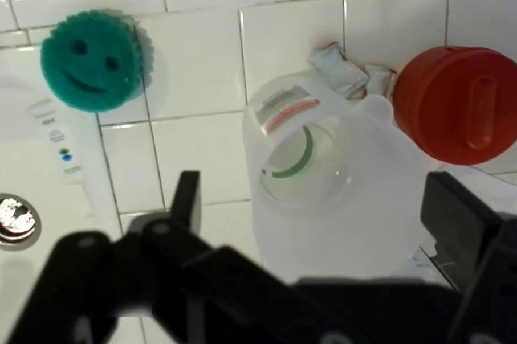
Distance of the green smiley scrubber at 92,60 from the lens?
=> About 40.9 centimeters from the camera.
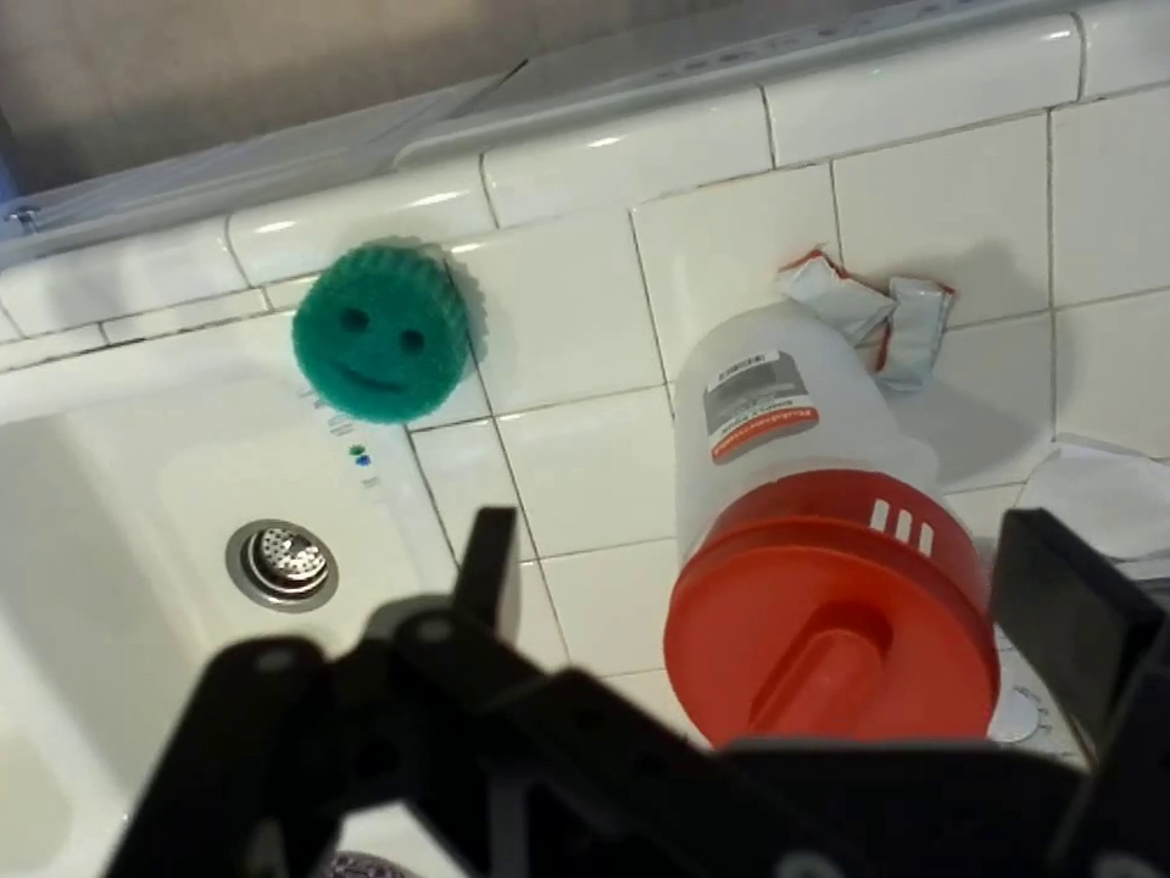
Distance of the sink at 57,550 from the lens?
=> About 78.6 centimeters from the camera.
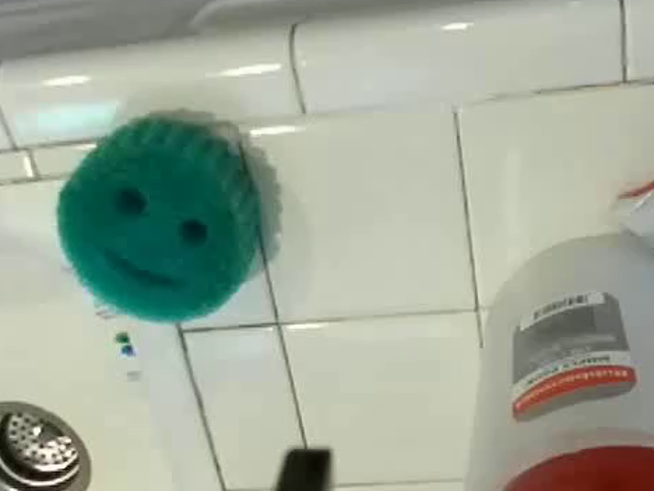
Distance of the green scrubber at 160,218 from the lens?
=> About 49.9 centimeters from the camera.
